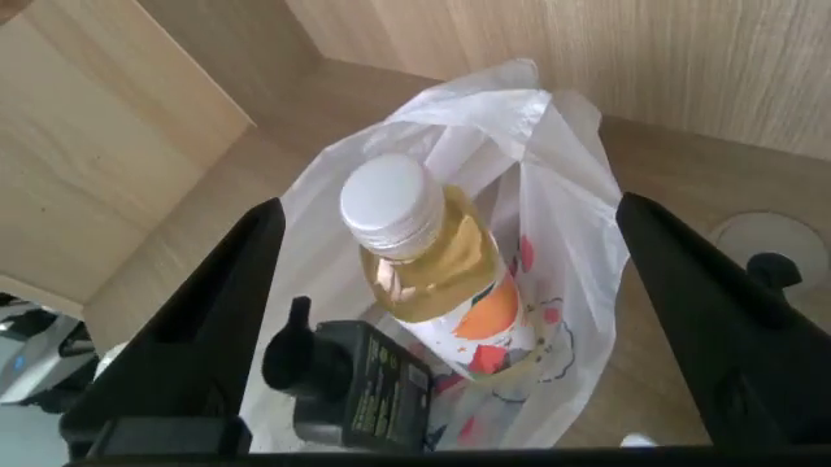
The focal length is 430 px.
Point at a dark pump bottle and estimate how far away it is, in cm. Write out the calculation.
Pixel: (359, 383)
Edge pixels: (325, 443), (374, 328)
Apparent size = sqrt((374 - 325)^2 + (443 - 328)^2) = 125 px
Real size: about 6.2 cm
Depth = focal length * real size / apparent size = 430 * 6.2 / 125 = 21.3 cm
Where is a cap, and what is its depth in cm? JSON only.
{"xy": [391, 195], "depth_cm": 16.3}
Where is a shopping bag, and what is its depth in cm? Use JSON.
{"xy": [538, 186], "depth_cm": 28.2}
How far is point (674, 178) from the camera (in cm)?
31.4
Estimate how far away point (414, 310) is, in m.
0.19
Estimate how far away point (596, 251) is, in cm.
23.6
